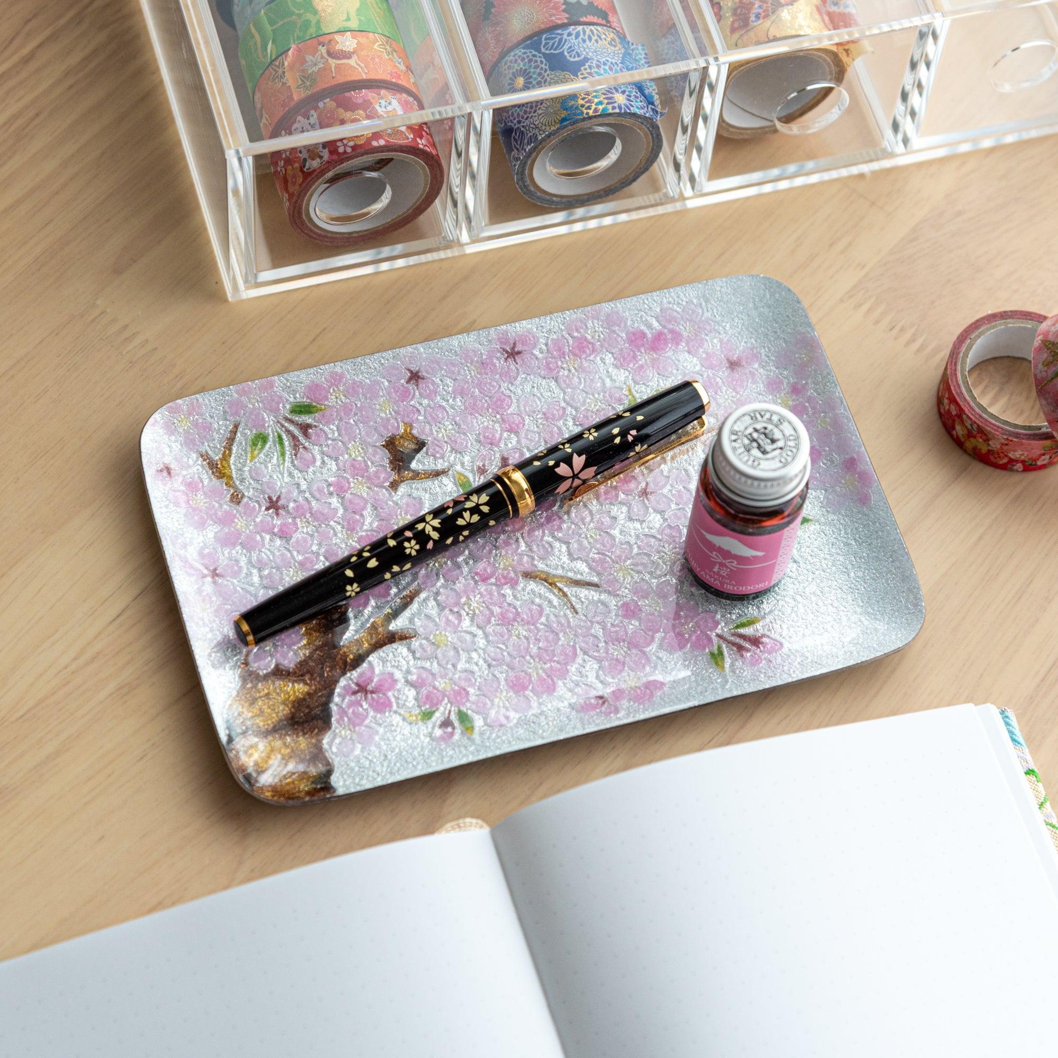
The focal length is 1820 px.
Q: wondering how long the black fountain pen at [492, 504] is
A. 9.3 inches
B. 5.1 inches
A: B
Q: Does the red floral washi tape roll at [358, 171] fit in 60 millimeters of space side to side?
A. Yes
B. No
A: A
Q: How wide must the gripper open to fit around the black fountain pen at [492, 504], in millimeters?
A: 10 millimeters.
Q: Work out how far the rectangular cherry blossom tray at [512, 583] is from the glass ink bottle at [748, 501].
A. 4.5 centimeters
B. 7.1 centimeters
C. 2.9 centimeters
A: B
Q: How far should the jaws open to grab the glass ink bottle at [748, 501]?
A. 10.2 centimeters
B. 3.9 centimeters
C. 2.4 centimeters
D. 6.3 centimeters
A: C
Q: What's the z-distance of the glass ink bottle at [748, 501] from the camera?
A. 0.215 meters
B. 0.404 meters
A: B
